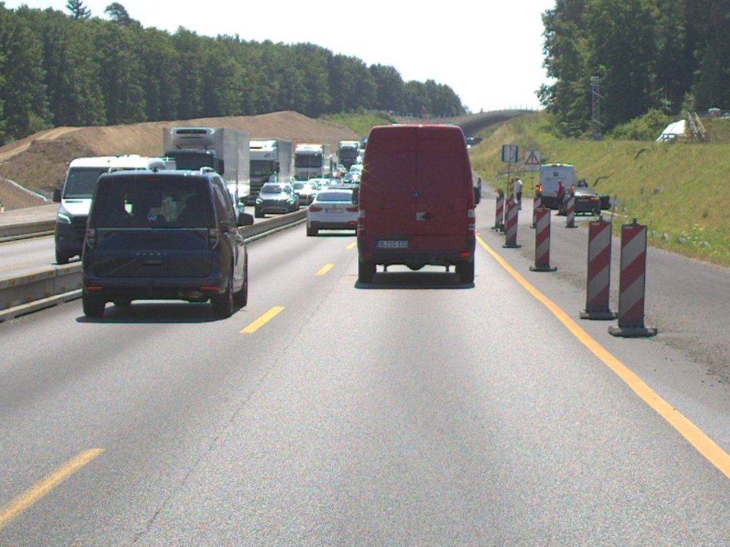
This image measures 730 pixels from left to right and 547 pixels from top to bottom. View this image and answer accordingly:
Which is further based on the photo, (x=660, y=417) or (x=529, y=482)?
(x=660, y=417)

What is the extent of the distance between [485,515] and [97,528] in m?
1.84

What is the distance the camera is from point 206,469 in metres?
13.3

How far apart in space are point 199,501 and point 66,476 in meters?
1.30

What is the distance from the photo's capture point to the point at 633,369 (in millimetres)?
20451

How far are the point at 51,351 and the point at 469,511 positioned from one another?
11565mm

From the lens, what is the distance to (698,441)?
14763 millimetres

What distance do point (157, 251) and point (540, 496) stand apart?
1584 centimetres

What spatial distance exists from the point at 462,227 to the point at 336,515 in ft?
87.2

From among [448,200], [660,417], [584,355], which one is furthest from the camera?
[448,200]

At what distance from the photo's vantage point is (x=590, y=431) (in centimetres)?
1530

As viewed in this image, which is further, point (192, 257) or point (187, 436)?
point (192, 257)

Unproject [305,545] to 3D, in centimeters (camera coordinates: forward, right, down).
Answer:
(1034, -26, 118)

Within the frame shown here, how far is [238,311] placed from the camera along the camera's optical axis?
28.0 meters

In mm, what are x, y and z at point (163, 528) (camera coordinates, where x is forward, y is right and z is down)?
(10944, -931, 1172)

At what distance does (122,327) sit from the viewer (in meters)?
26.6

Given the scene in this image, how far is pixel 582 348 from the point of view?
23399 mm

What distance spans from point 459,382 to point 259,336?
6.17m

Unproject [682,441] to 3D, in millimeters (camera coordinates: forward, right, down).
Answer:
(14765, 1995, 1051)

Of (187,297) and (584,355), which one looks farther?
(187,297)

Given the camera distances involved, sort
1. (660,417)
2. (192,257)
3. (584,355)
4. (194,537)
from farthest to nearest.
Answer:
(192,257) > (584,355) > (660,417) > (194,537)

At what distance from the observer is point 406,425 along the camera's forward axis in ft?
51.5

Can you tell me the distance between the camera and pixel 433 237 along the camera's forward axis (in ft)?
124
